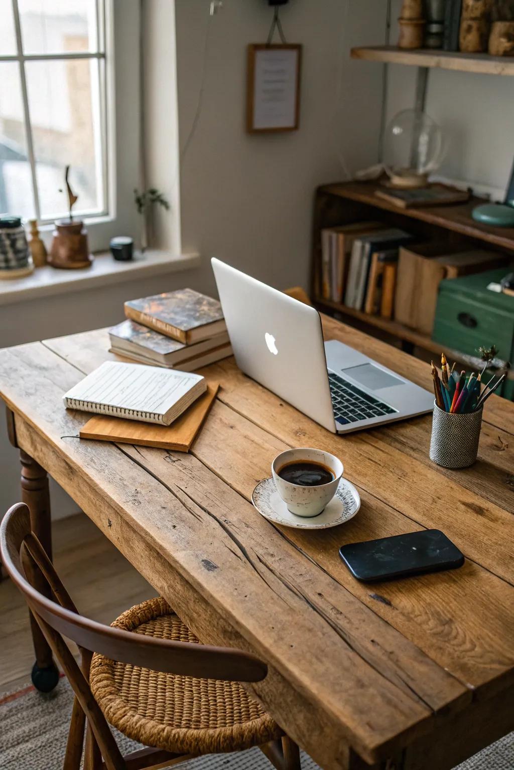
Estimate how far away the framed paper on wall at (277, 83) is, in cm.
255.1
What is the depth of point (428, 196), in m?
2.586
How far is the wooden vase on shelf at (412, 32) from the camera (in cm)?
245.7
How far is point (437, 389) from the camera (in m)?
1.384
